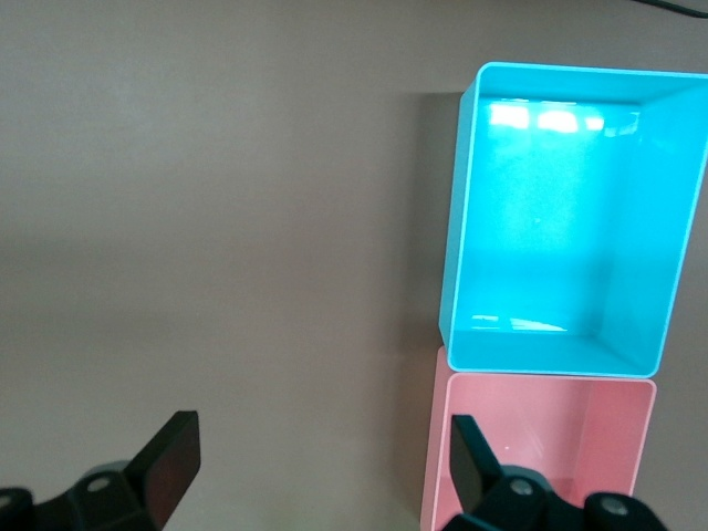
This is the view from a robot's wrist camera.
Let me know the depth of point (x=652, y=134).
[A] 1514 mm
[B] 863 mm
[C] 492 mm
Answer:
[C] 492 mm
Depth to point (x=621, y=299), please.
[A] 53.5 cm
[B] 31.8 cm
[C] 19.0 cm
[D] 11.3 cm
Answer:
[A] 53.5 cm
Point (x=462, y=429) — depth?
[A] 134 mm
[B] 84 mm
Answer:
[A] 134 mm
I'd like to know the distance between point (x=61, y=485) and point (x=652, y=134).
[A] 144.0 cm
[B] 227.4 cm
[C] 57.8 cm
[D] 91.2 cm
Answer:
[D] 91.2 cm
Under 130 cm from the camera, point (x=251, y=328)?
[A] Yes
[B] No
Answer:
[A] Yes
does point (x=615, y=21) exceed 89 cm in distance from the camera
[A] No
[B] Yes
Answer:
[A] No
